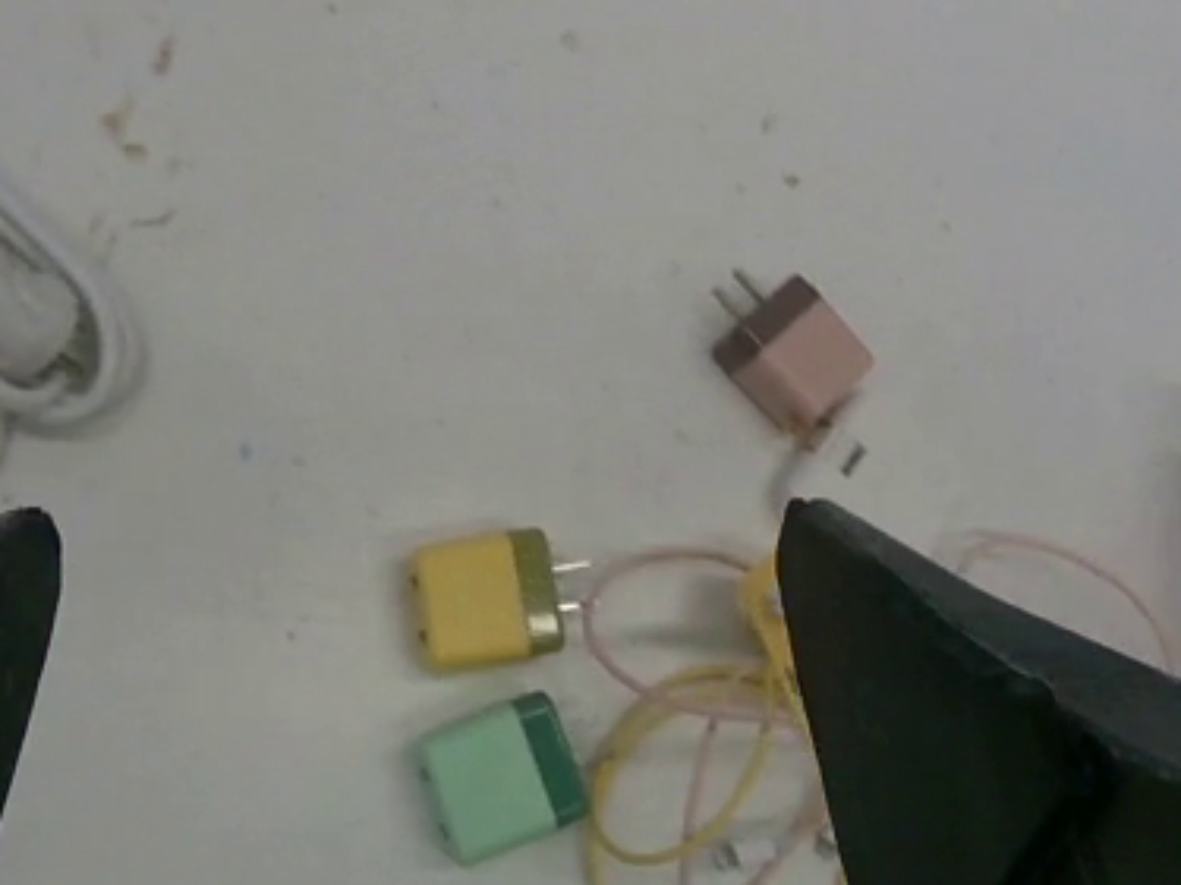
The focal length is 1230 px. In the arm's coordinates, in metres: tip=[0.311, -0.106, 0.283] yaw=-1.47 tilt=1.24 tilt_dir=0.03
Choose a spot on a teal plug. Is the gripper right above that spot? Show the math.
Teal plug: at (502, 770)
Where the gripper would land: (284, 717)
Gap right in the image ≈ 0.066 m
Gap up in the image ≈ -0.017 m
Image right, in the arm's axes = (cos(yaw), sin(yaw)) = (cos(-1.47), sin(-1.47)) = (0.101, -0.995)
Image up, in the arm's axes = (-sin(yaw), cos(yaw)) = (0.995, 0.101)
Move = gap right · image right + gap up · image up = 0.066 · (0.101, -0.995) + (-0.017) · (0.995, 0.101) = (-0.010, -0.067) m
Goal = tip + move = (0.311, -0.106) + (-0.010, -0.067) = (0.301, -0.173) m
Distance to move = √((-0.010)² + (-0.067)²) = 0.068 m
Lined up (within 0.02 m)? 0.068 ≥ 0.02, so no
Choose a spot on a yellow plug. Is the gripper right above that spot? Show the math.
Yellow plug: at (486, 596)
Where the gripper would land: (284, 717)
Gap right in the image ≈ 0.061 m
Gap up in the image ≈ 0.036 m
Image right, in the arm's axes = (cos(yaw), sin(yaw)) = (cos(-1.47), sin(-1.47)) = (0.101, -0.995)
Image up, in the arm's axes = (-sin(yaw), cos(yaw)) = (0.995, 0.101)
Move = gap right · image right + gap up · image up = 0.061 · (0.101, -0.995) + 0.036 · (0.995, 0.101) = (0.042, -0.057) m
Goal = tip + move = (0.311, -0.106) + (0.042, -0.057) = (0.353, -0.163) m
Distance to move = √(0.042² + (-0.057)²) = 0.071 m
Lined up (within 0.02 m)? 0.071 ≥ 0.02, so no
